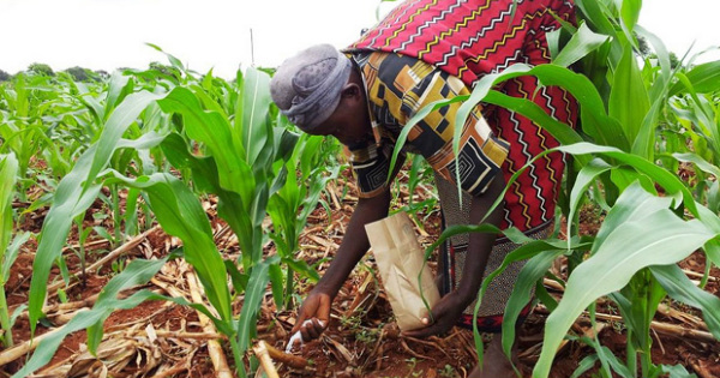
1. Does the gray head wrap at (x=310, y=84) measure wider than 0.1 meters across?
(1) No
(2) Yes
2
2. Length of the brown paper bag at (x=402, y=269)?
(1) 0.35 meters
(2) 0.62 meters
1
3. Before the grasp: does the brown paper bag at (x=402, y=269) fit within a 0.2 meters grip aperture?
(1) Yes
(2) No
1
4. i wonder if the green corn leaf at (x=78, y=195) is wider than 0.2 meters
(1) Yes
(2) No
2
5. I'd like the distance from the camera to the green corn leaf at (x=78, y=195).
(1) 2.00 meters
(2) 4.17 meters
1
